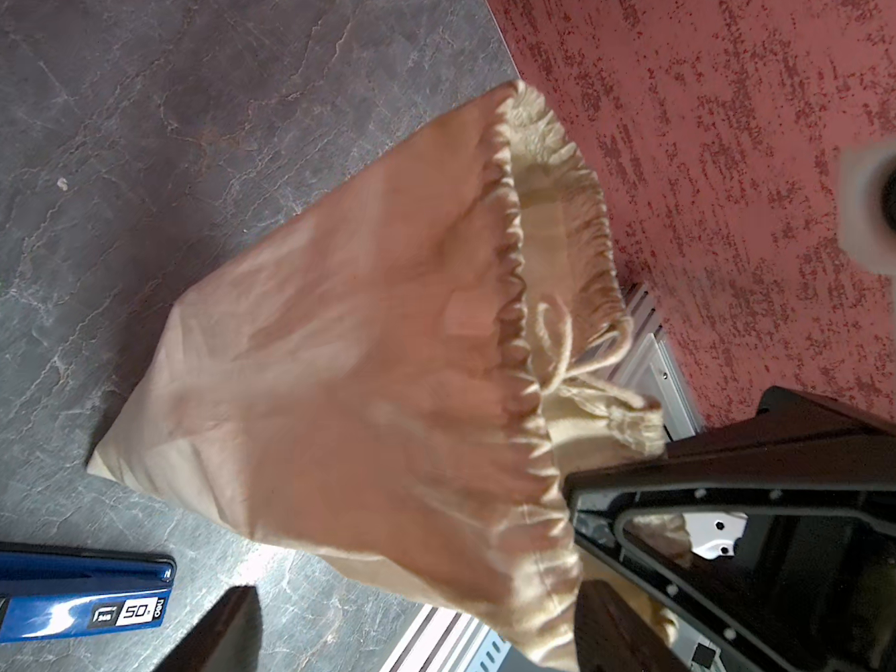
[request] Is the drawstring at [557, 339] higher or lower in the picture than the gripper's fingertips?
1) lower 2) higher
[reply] 2) higher
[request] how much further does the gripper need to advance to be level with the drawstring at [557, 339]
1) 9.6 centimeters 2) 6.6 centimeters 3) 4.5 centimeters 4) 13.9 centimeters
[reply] 3) 4.5 centimeters
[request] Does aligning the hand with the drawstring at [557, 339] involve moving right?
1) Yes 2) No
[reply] 1) Yes
